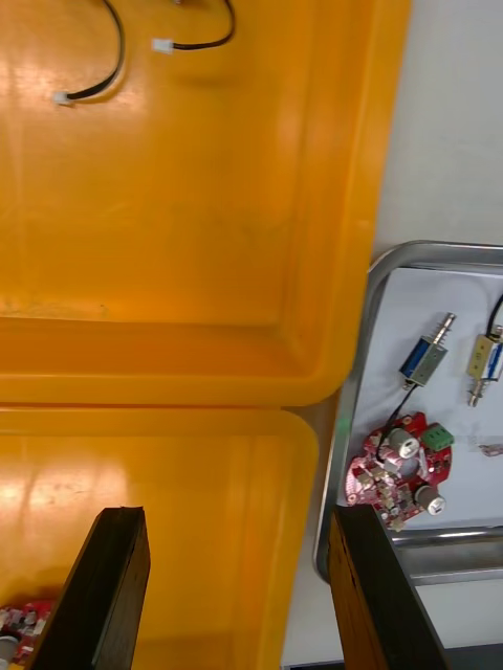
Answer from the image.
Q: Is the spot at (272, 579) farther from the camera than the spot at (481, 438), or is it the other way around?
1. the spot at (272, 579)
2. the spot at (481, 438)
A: 2
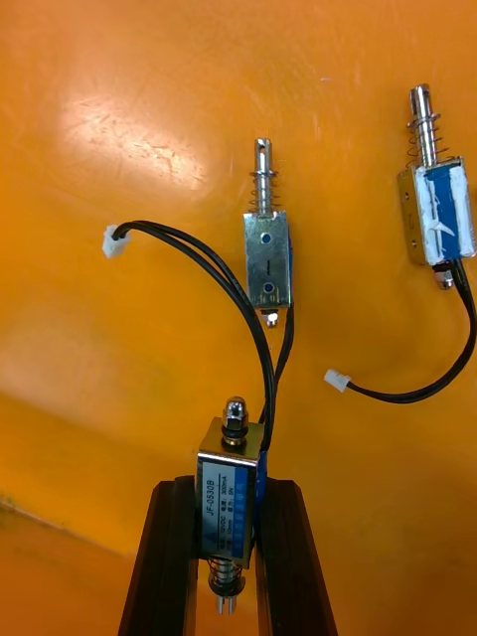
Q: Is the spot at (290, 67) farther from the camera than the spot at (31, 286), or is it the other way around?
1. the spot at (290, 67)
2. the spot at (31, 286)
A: 2
